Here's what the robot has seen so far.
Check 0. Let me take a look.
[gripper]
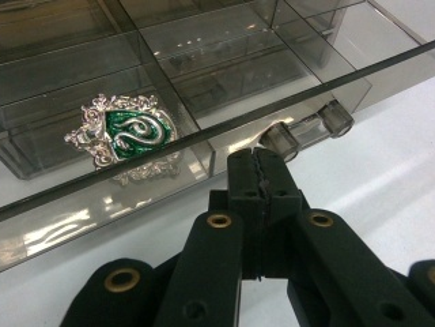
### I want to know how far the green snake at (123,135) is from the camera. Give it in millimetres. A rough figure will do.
101

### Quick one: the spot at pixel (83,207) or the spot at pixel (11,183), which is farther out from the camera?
spot at pixel (11,183)

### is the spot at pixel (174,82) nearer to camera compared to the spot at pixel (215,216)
Nope.

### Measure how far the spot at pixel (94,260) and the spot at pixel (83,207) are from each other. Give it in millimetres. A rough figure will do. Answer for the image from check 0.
82

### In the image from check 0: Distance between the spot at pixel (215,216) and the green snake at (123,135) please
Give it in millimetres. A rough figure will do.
47

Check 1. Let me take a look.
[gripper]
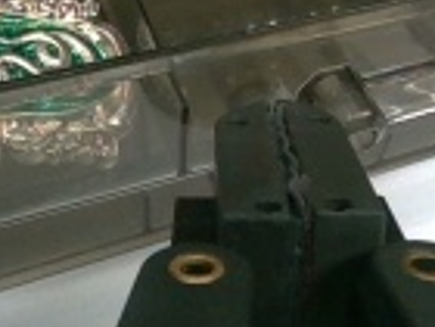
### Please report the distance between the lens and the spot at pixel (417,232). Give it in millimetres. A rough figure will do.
197

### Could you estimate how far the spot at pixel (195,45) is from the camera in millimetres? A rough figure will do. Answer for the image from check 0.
170

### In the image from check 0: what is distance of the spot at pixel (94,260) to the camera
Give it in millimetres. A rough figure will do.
157

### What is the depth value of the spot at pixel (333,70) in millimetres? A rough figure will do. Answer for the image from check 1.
130

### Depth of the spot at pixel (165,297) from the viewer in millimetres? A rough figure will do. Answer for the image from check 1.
70

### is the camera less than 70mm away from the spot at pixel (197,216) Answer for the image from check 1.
Nope.

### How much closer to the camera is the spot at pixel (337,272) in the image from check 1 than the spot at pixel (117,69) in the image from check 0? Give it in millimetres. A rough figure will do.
75

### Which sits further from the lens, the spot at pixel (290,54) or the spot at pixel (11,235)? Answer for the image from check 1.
spot at pixel (11,235)

